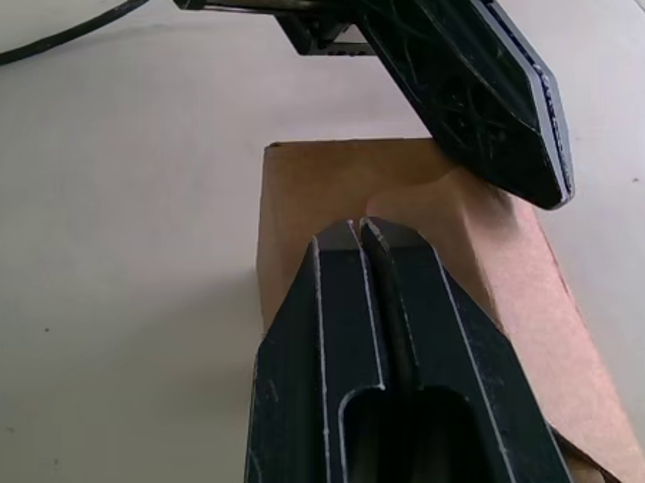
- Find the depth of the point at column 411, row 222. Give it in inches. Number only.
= 4.6
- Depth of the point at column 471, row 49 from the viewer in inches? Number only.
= 4.9
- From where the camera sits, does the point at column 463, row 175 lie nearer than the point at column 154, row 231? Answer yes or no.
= yes
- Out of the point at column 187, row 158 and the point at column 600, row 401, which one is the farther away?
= point at column 187, row 158
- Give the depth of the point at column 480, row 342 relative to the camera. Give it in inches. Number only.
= 2.6
